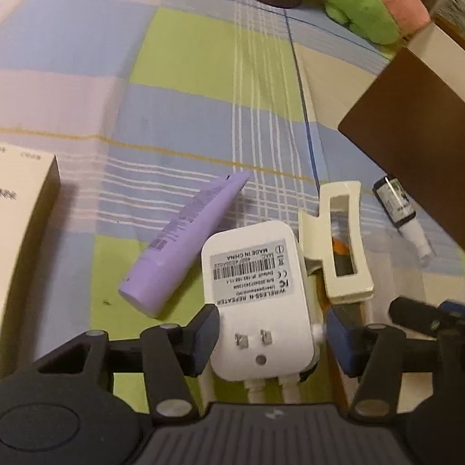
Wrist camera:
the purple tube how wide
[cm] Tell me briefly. I'd say 2.6 cm.
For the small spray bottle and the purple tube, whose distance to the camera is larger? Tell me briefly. The small spray bottle lies farther out.
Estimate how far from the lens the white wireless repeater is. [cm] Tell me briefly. 18.0 cm, roughly.
